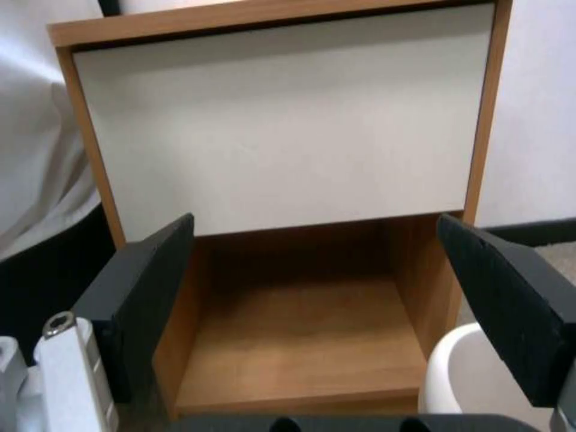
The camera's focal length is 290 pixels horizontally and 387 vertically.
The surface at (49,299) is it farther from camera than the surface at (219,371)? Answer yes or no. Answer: No
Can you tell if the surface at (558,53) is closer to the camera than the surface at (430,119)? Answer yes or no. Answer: No
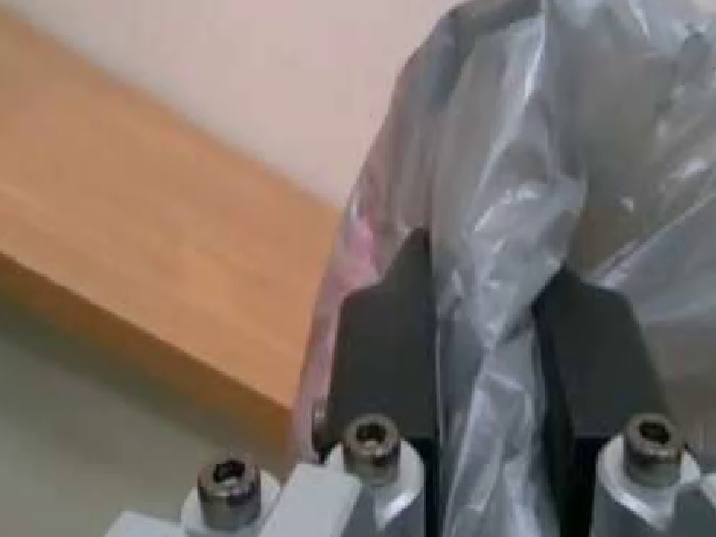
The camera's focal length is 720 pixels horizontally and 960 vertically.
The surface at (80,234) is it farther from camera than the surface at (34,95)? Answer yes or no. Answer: No
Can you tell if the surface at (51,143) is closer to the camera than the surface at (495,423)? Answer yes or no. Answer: No
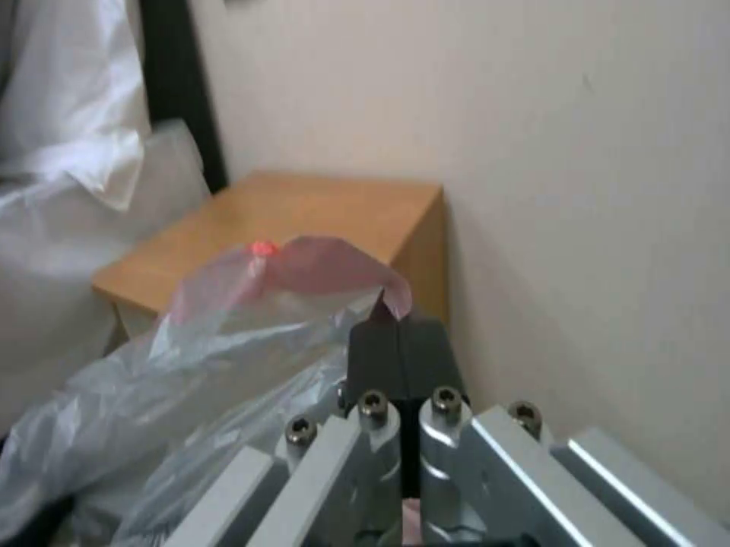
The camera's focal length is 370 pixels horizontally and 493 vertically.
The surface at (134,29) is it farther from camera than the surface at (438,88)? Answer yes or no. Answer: Yes
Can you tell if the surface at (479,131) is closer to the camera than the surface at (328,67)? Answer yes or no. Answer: Yes
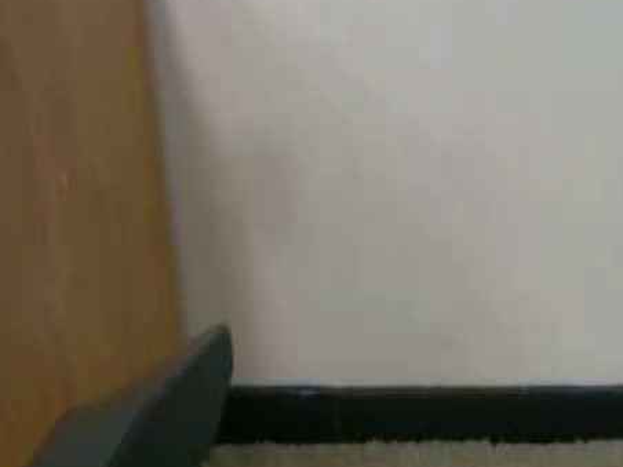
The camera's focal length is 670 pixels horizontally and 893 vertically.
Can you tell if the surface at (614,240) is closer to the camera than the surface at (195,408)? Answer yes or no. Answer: No
